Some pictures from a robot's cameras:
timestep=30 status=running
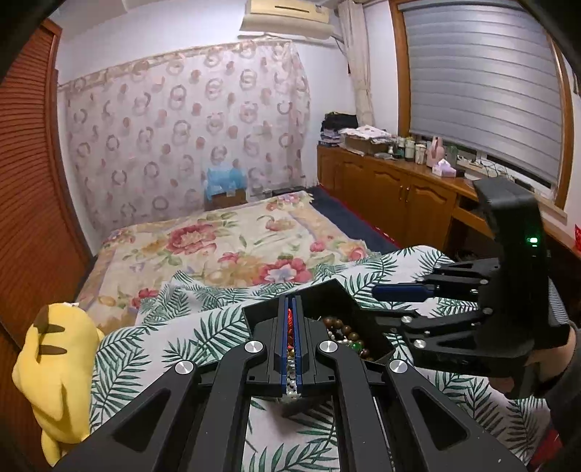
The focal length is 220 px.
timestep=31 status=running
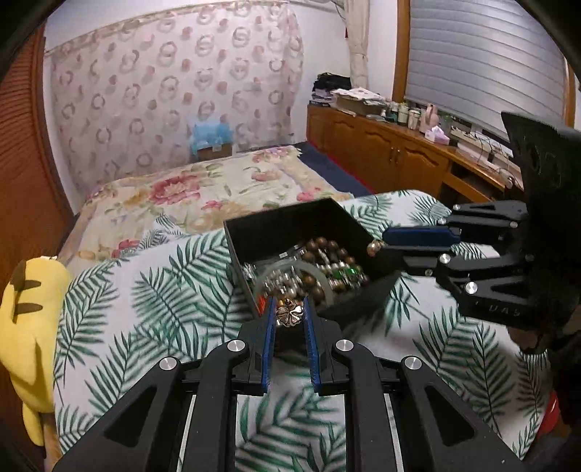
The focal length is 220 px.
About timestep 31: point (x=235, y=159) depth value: 121 cm
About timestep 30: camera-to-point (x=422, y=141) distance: 147 cm
